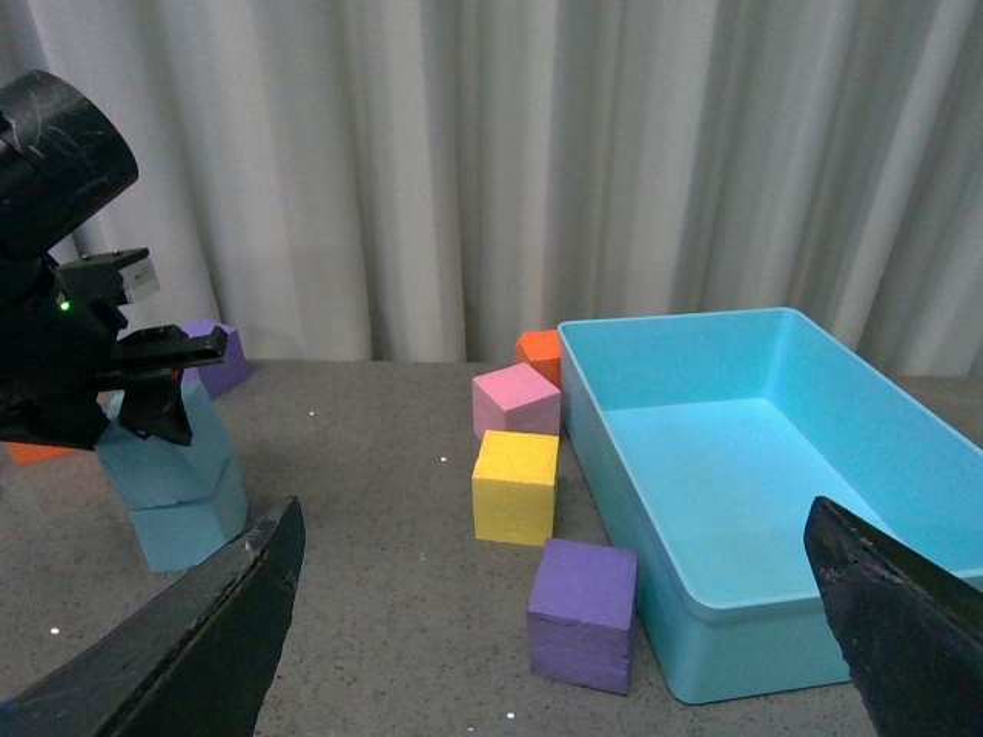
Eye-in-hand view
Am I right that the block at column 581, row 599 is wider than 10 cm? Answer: no
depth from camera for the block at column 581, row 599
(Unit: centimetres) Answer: about 35.3 cm
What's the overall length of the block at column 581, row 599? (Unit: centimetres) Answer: about 8.3 cm
